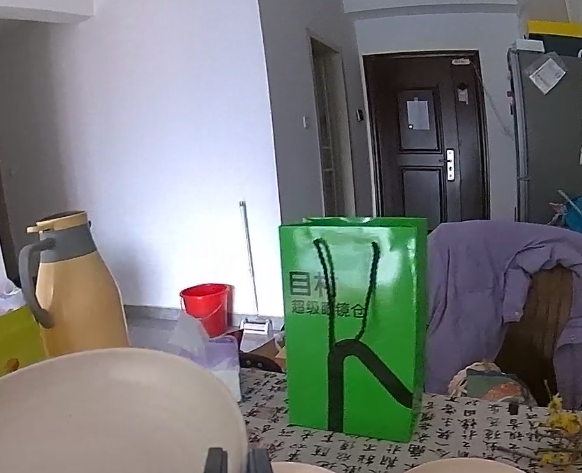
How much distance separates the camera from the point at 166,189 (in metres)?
3.398

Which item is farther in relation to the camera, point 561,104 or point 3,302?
point 561,104

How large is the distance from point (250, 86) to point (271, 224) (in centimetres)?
93.1

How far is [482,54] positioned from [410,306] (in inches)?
191.10

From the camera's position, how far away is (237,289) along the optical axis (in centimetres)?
333.8

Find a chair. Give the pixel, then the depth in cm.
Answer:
(533, 301), 110.8 cm

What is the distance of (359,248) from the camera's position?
1.871ft

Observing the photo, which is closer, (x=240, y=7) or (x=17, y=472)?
(x=17, y=472)

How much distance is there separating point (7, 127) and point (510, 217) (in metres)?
5.134

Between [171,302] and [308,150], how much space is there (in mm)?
1574

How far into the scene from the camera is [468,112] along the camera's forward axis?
4.718 meters

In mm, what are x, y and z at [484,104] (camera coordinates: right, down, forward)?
(2046, -1484, 4615)

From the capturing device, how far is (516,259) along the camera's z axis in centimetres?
114.5

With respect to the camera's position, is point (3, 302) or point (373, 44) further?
point (373, 44)

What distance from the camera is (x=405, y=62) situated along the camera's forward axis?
16.014 ft

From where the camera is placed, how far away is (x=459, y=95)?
4.726 meters

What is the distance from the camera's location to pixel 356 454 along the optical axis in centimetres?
56.0

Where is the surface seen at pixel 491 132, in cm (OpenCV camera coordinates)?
(210.3, -117.8, 463.2)
